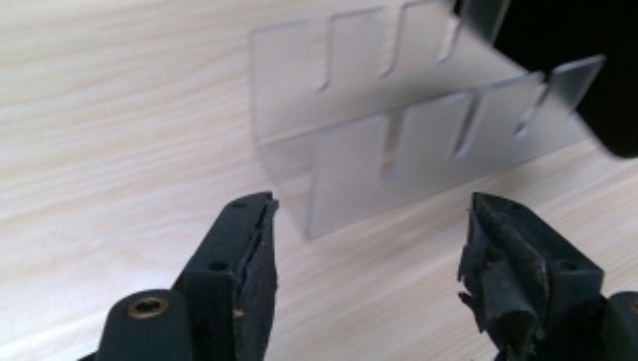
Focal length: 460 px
### How far is point (x=176, y=302) from where the picture was taken? A rough figure will do.
about 7 centimeters

### What's the depth to the rack @ (x=404, y=121)? A rough figure will do.
about 17 centimeters

### How much distance separates the camera from point (x=440, y=191)? A rough figure will do.
about 24 centimeters

### Less than 17 centimeters from the camera: is that where point (x=573, y=100) is?
no

